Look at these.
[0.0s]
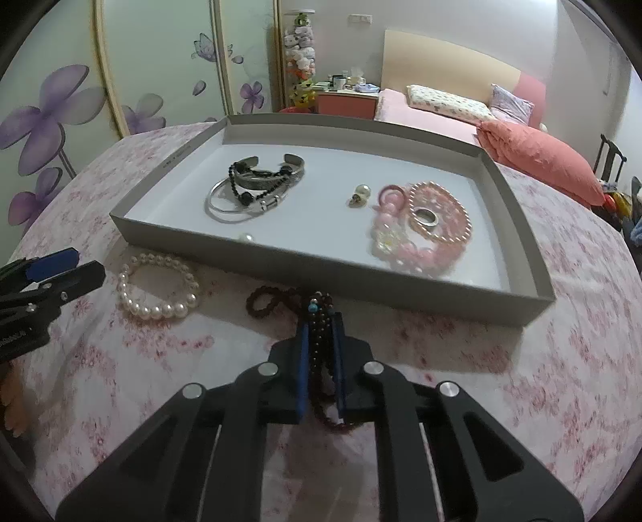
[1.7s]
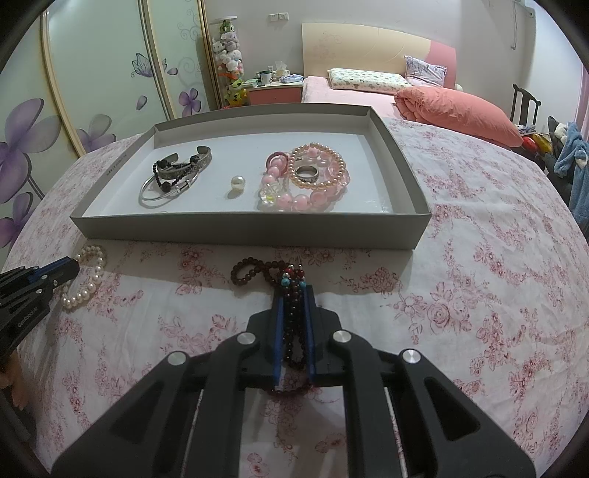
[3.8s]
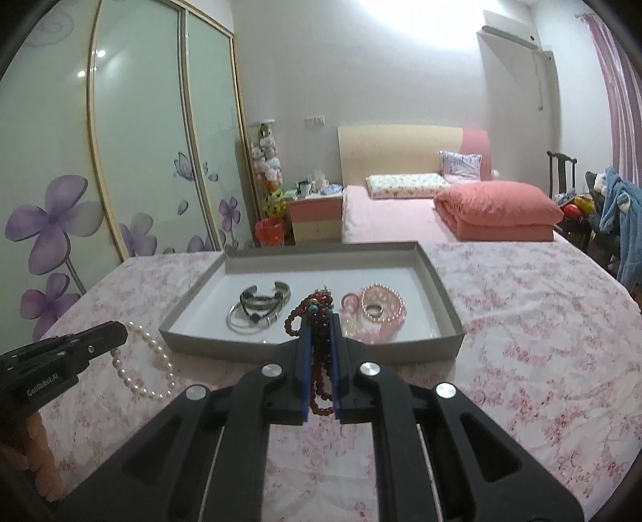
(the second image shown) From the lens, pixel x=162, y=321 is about 12 centimetres away.
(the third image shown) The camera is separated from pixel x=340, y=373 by 7 centimetres.
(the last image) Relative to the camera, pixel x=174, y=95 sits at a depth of 109 centimetres.
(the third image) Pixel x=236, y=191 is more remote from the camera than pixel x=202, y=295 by 168 centimetres.
